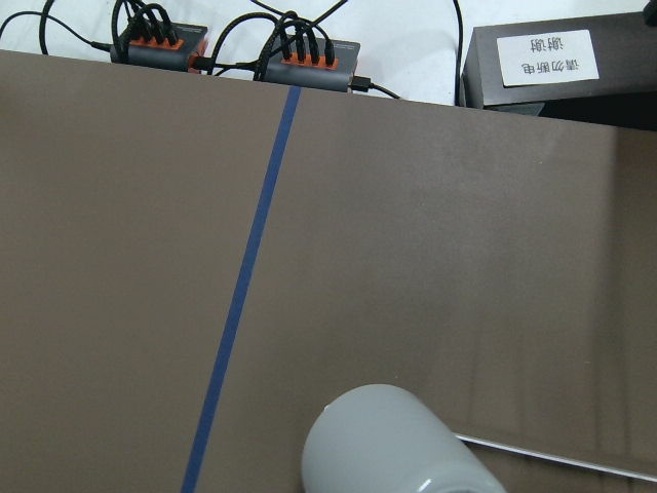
The point at [508, 393] is at a depth of 321 mm.
Comparing the point at [257, 318] and the point at [581, 62], the smaller distance from the camera belongs to the point at [257, 318].
Between the point at [25, 295] and the point at [469, 84], the one lying at greater depth is the point at [469, 84].
